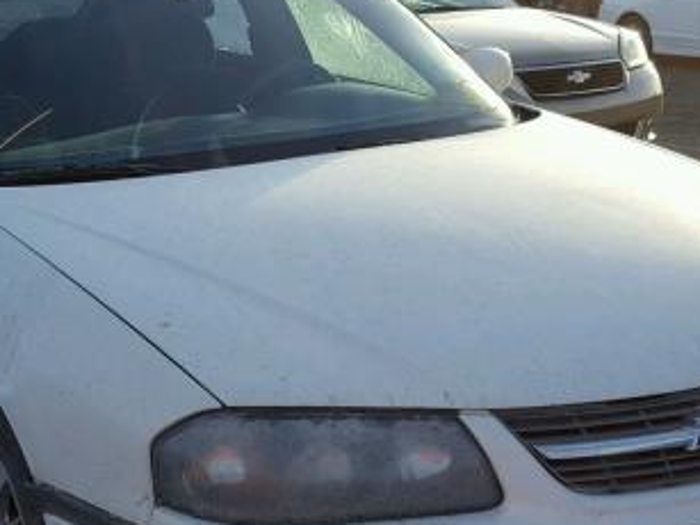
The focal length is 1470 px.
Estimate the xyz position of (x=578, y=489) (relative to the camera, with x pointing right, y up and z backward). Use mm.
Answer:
(377, -375, -2426)

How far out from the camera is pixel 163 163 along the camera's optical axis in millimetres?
3368

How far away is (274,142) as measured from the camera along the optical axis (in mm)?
3528

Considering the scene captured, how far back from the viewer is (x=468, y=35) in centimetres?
917

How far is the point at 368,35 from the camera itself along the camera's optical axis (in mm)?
4145

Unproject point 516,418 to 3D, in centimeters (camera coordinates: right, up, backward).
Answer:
(28, -26, -244)

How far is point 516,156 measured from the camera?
137 inches

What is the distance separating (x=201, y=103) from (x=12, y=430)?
1.17m

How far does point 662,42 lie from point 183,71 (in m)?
14.3

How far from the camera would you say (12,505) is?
9.66ft

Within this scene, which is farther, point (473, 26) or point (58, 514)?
point (473, 26)

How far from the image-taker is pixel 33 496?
267 centimetres

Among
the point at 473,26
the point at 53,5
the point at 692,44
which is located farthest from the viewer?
the point at 692,44

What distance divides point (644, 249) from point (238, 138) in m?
1.10

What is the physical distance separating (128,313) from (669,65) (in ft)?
54.4

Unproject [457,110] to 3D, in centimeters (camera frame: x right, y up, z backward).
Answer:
(28, 39, -390)

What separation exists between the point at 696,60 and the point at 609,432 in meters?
16.6

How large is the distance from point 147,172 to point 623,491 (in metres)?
1.38

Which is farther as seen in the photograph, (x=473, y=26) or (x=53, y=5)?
(x=473, y=26)

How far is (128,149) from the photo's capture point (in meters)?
3.42

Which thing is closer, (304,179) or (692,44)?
(304,179)

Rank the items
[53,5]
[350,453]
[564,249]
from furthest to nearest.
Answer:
[53,5] → [564,249] → [350,453]

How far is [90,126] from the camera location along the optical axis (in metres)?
3.49
